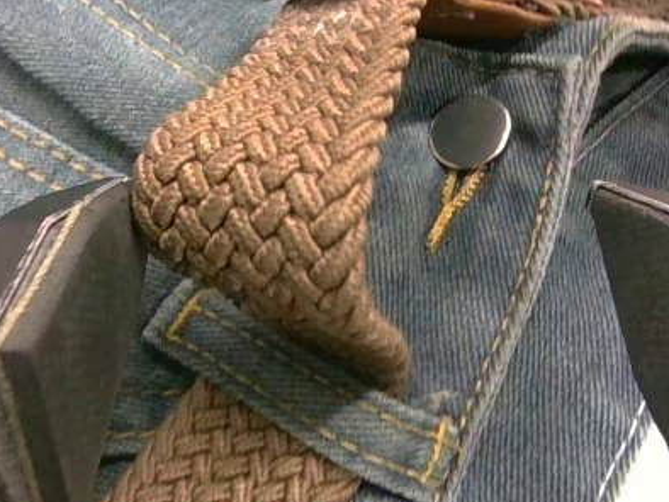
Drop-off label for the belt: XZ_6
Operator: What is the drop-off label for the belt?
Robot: XZ_6
Operator: What's the straight distance from pixel (651, 172) over to the braided belt seen at (265, 202)? (Unit: millimetres) Roughly is fine.
Robot: 118 millimeters.
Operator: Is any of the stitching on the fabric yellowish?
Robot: Yes, it is.
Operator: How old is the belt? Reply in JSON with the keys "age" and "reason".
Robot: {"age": null, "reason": "The photo does not show how old the belt is."}
Operator: How far is the braided belt seen at (265, 202) from where the picture was taken? (Unit: millimetres) Roughly is fine.
Robot: 80 millimeters.
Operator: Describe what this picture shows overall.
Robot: This is a close-up of blue denim clothing with a brown braided belt passing under a denim loop. A round, dark metal button and yellowish stitching are visible on the fabric. Dark gripper fingers show at the left and right edges.
